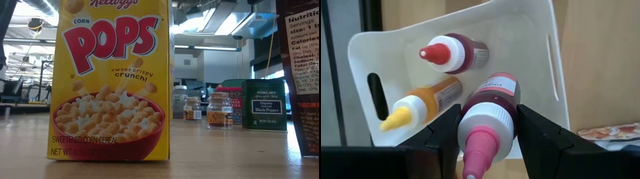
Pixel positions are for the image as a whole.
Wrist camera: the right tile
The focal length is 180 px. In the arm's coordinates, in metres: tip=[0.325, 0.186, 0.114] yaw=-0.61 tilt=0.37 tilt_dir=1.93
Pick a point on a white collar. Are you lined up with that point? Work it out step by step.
White collar: at (485, 125)
Spot straight below the gripper: (487, 112)
Error right in the image: about 0.005 m
Error up in the image: about 0.003 m
Image right, in the arm's axes = (cos(yaw), sin(yaw)) = (cos(-0.61), sin(-0.61)) = (0.820, -0.573)
Image up, in the arm's axes = (-sin(yaw), cos(yaw)) = (0.573, 0.820)
Move = error right * image right + error up * image up = 0.005 * (0.820, -0.573) + 0.003 * (0.573, 0.820) = (0.006, 0.000) m
Goal = tip + move = (0.325, 0.186) + (0.006, 0.000) = (0.331, 0.186) m
Length of the move = sqrt(0.006^2 + 0.000^2) = 0.006 m
Lined up (within 0.02 m)? 0.006 < 0.02, so yes
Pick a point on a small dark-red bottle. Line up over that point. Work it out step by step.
Small dark-red bottle: at (494, 92)
Spot straight below the gripper: (487, 112)
Error right in the image: about 0.005 m
Error up in the image: about 0.014 m
Image right, in the arm's axes = (cos(yaw), sin(yaw)) = (cos(-0.61), sin(-0.61)) = (0.820, -0.573)
Image up, in the arm's axes = (-sin(yaw), cos(yaw)) = (0.573, 0.820)
Move = error right * image right + error up * image up = 0.005 * (0.820, -0.573) + 0.014 * (0.573, 0.820) = (0.012, 0.009) m
Goal = tip + move = (0.325, 0.186) + (0.012, 0.009) = (0.337, 0.195) m
Length of the move = sqrt(0.012^2 + 0.009^2) = 0.015 m
Lined up before moving (within 0.02 m)? 0.015 < 0.02, so yes
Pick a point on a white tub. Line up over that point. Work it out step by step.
White tub: at (535, 29)
Spot straight below the gripper: (487, 112)
Error right in the image: about 0.028 m
Error up in the image: about 0.063 m
Image right, in the arm's axes = (cos(yaw), sin(yaw)) = (cos(-0.61), sin(-0.61)) = (0.820, -0.573)
Image up, in the arm's axes = (-sin(yaw), cos(yaw)) = (0.573, 0.820)
Move = error right * image right + error up * image up = 0.028 * (0.820, -0.573) + 0.063 * (0.573, 0.820) = (0.059, 0.036) m
Goal = tip + move = (0.325, 0.186) + (0.059, 0.036) = (0.384, 0.222) m
Length of the move = sqrt(0.059^2 + 0.036^2) = 0.069 m
Lined up before moving (within 0.02 m)? 0.069 >= 0.02, so no
